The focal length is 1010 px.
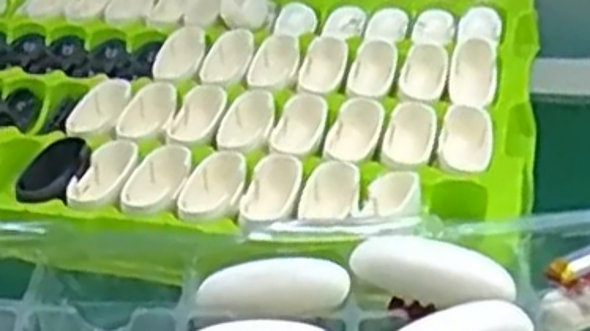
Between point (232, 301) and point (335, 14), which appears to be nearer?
point (232, 301)

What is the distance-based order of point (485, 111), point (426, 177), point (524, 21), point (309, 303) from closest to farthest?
point (309, 303) < point (426, 177) < point (485, 111) < point (524, 21)

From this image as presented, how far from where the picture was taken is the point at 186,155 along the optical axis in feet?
1.844

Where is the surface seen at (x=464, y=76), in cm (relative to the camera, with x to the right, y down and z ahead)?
(10.4, -5.5, 66.1)

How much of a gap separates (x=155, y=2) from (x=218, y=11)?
5.6 centimetres

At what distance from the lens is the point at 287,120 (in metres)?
0.624

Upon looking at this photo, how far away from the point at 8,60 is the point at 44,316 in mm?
299

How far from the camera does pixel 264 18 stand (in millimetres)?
711

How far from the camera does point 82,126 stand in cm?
61.2

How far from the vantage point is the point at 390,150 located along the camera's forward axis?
609 millimetres

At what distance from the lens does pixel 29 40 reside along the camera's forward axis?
721mm

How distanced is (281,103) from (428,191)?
12.3cm

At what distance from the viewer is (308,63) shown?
0.685 meters

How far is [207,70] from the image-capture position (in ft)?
2.192

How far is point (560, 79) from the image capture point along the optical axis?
2.262 ft

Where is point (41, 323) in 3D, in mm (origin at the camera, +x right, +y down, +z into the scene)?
(-115, 73, 449)

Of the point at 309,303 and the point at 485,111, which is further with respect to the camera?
the point at 485,111

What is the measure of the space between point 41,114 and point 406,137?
23.3 cm

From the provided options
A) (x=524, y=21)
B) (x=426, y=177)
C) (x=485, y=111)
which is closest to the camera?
(x=426, y=177)

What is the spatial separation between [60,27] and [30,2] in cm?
5.0

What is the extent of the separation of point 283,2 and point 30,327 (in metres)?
0.395

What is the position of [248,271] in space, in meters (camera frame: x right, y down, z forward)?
(-0.020, 0.046, 0.437)
